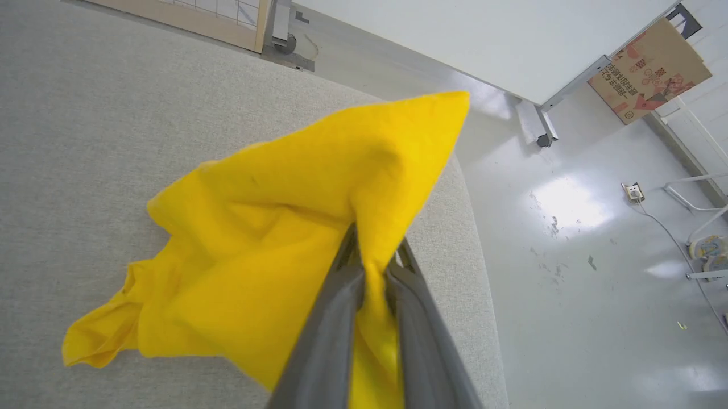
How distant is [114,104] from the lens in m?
0.217

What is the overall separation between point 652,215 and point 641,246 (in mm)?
342

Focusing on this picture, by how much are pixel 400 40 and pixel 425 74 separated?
209mm

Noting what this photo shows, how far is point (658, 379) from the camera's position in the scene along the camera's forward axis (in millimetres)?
978

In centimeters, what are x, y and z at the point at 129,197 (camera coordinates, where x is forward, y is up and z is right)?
(19.4, 0.5, -16.6)

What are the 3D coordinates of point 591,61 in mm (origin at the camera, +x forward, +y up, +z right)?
(1028, 546, 865)

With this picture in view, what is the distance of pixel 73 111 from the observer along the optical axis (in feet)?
0.661

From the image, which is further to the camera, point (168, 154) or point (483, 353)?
point (483, 353)

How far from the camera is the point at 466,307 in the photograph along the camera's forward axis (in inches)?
11.79

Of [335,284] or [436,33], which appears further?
[436,33]

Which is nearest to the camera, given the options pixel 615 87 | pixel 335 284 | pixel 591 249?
pixel 335 284

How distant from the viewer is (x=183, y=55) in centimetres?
27.3

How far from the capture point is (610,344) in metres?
0.938

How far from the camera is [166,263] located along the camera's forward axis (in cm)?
16.6

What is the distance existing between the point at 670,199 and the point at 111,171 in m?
2.567

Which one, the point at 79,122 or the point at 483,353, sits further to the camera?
the point at 483,353

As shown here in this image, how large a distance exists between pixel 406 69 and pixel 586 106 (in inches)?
53.39

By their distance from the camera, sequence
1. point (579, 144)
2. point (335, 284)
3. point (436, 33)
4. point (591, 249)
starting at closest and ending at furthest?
1. point (335, 284)
2. point (436, 33)
3. point (591, 249)
4. point (579, 144)

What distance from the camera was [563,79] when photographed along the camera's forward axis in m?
1.104

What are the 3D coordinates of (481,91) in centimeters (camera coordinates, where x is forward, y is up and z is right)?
(124.2, 50.3, 52.6)

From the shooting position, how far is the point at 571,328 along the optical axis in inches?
35.13

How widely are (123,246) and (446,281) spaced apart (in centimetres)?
27.9

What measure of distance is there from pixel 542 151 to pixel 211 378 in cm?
144.3
